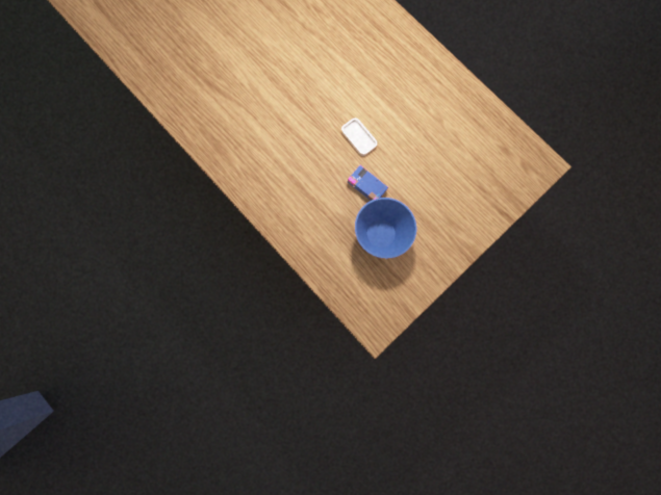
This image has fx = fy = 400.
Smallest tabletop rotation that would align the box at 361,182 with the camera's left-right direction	40 deg
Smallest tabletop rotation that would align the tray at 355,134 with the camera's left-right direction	52 deg
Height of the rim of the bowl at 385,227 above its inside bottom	3.0 inches
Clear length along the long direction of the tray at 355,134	3.7 inches
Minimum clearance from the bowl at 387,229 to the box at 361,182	1.0 inches
